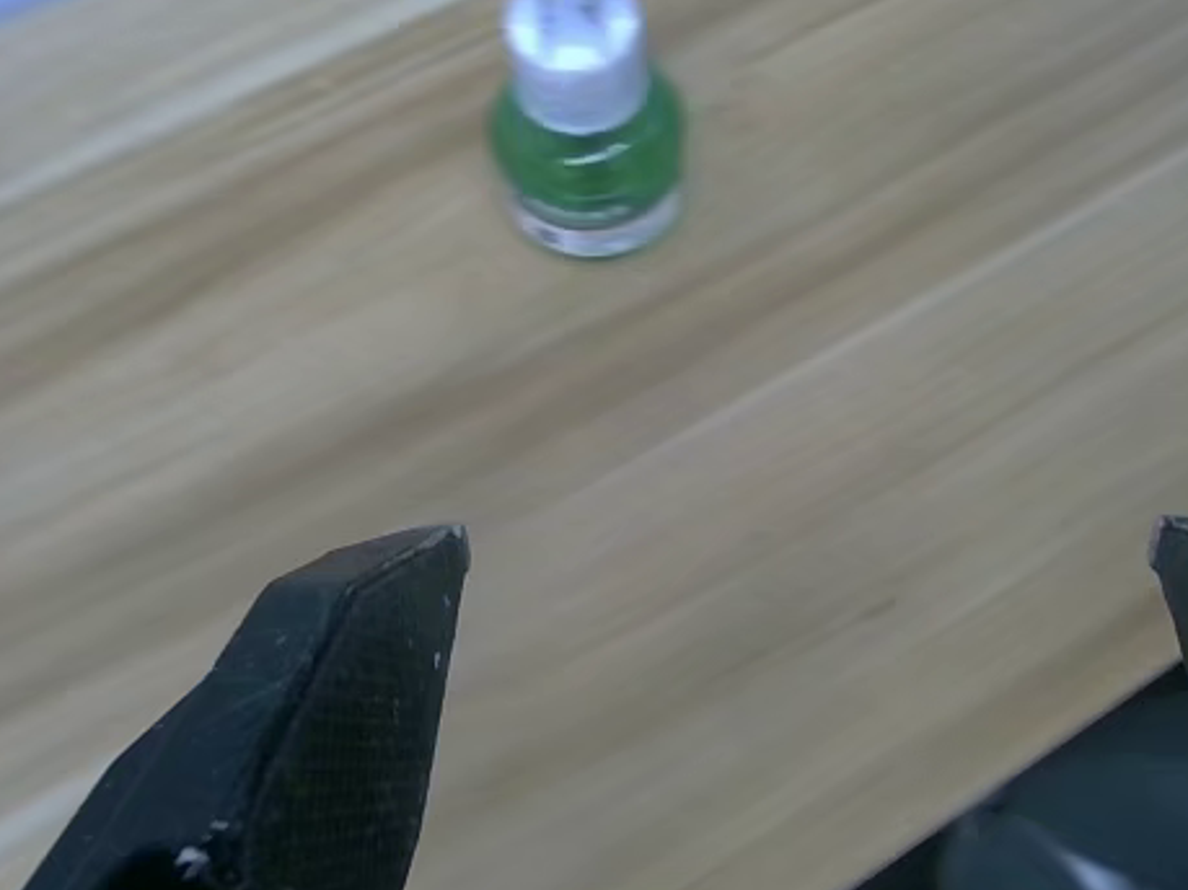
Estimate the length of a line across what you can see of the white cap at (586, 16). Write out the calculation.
Actual size ≈ 2.7 cm
Endpoints: (504, 24), (641, 11)
Apparent size = √((641 - 504)² + (24 - 11)²) = 138 px
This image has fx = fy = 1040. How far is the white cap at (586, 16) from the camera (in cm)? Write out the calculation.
Distance = focal length · actual size / apparent size = 1040 · 2.7 / 138 = 20.3 cm
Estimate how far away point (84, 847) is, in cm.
5.9
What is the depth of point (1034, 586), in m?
0.233
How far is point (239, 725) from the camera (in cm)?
6.5
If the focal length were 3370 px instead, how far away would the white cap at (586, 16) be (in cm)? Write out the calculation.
Distance = focal length · actual size / apparent size = 3370 · 2.7 / 138 = 65.9 cm
